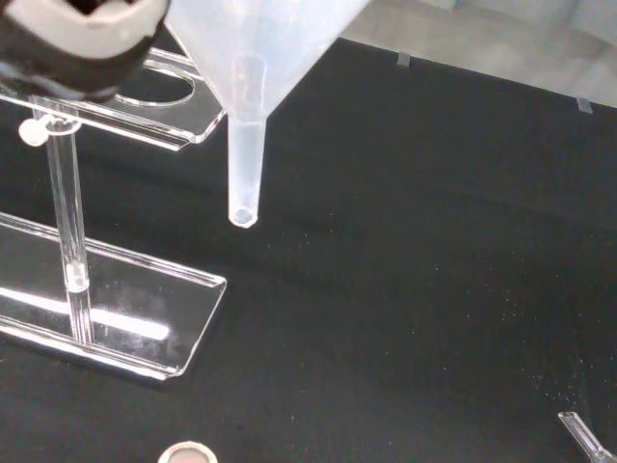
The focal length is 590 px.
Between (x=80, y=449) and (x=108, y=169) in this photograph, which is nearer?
(x=80, y=449)

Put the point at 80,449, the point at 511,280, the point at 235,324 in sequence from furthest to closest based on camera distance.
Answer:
the point at 511,280, the point at 235,324, the point at 80,449

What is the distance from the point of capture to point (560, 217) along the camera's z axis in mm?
628

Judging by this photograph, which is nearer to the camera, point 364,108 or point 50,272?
point 50,272

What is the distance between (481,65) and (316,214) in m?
0.457

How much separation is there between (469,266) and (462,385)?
13.5cm

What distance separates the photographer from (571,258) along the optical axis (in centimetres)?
57.8

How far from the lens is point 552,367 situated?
0.469 metres

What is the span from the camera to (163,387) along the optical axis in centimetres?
39.3

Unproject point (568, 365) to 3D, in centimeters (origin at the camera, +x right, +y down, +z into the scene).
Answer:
(20.4, 10.6, 47.3)

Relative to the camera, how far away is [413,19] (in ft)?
2.792

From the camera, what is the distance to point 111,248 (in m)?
0.477

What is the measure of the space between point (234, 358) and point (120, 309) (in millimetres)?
92

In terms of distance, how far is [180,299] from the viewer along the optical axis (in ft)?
1.477

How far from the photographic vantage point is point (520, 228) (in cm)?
60.0

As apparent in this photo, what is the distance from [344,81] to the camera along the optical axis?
0.773 m

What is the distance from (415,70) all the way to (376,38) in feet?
0.290

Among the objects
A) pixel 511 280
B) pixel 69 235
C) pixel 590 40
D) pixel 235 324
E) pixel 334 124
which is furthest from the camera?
pixel 590 40

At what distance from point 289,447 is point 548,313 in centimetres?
26.6

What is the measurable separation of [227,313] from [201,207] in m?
0.125

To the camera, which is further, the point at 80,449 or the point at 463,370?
the point at 463,370

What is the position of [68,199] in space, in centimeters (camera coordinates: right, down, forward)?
(-15.5, -2.1, 38.0)

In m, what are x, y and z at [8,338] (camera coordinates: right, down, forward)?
(-0.204, 0.071, 0.400)
